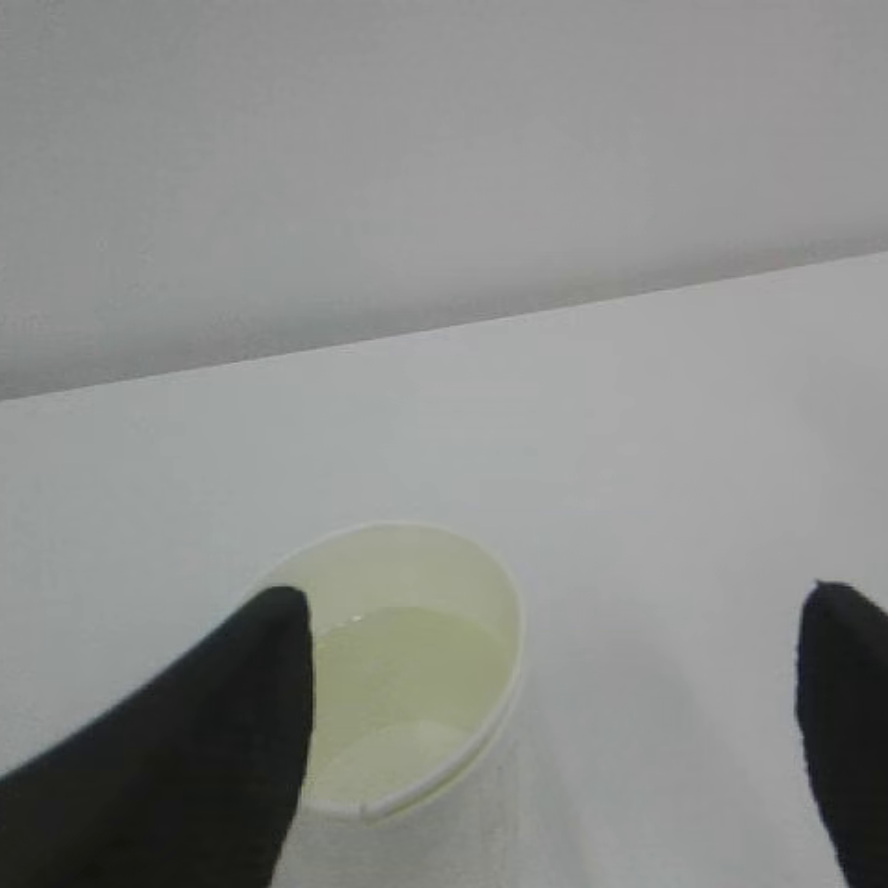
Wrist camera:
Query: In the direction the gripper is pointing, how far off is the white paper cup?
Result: Around 0.021 meters.
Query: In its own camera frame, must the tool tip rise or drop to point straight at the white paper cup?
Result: Down.
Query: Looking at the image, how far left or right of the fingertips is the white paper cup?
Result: 0.024 meters left.
